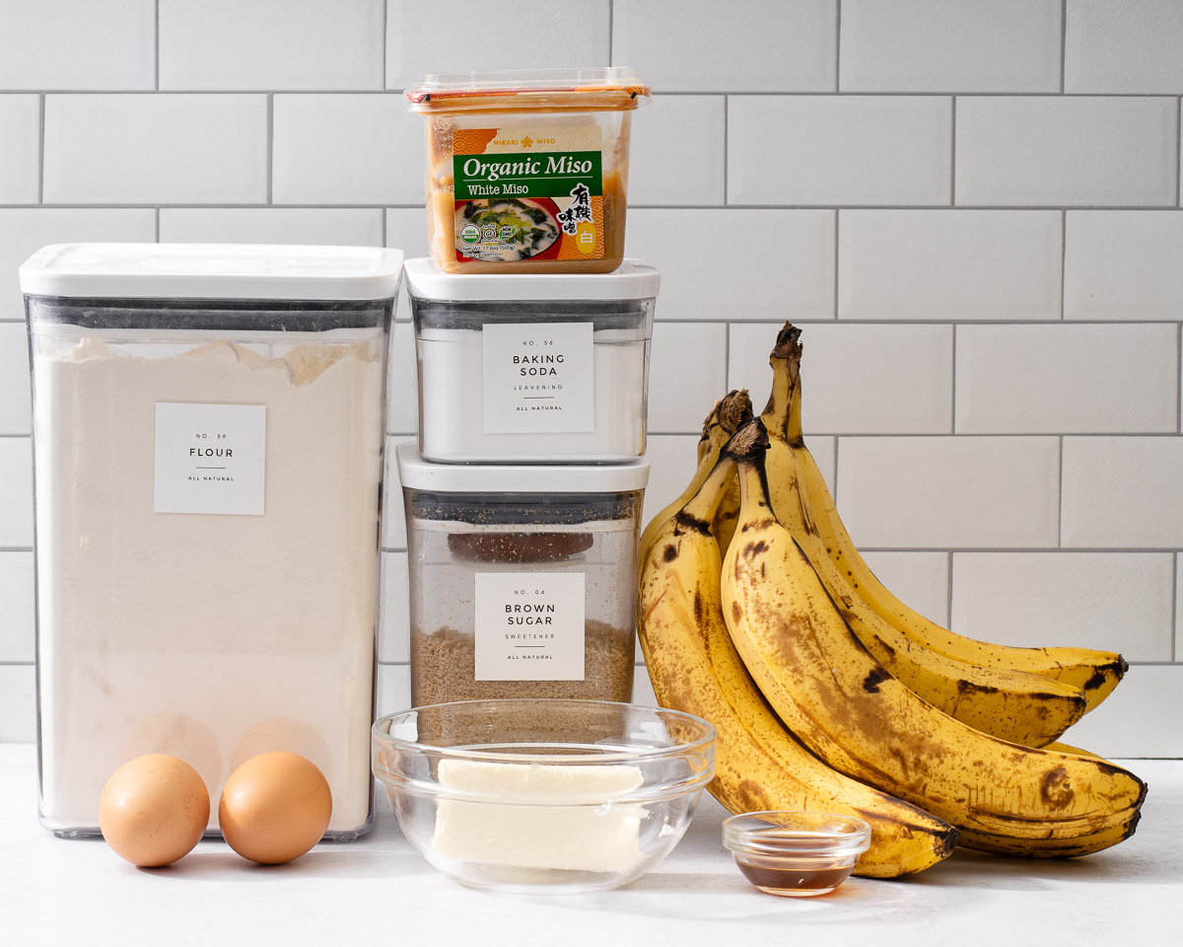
the small glass dish at (543, 788) size along longest axis ... 12.7 cm.
the clear flour container at (205, 509) size along longest axis ... 24.1 cm.
the white container lid at (212, 272) size along longest axis ... 15.7 cm.
the yellow banana at (892, 711) width, estimated ... 4.3 cm.
the clear flour container at (205, 509) width ... 14.0 cm.
